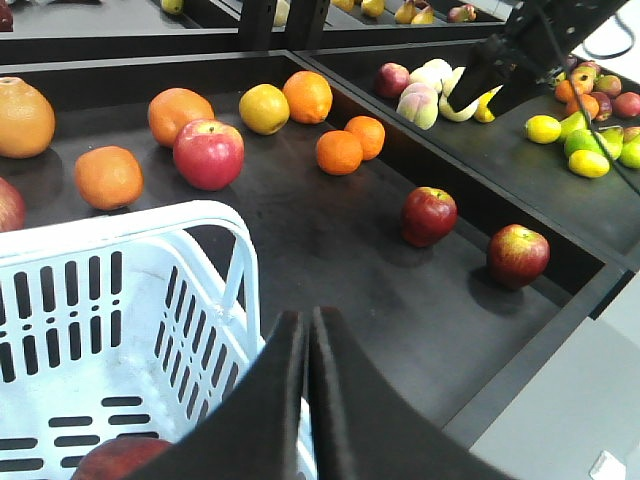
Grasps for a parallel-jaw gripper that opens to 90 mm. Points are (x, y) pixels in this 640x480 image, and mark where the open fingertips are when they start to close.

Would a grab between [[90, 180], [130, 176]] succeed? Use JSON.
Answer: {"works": false, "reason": "too_narrow"}

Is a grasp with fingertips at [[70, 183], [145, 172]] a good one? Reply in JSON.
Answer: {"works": true}

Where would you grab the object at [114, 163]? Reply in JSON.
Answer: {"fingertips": [[71, 182], [146, 175]]}

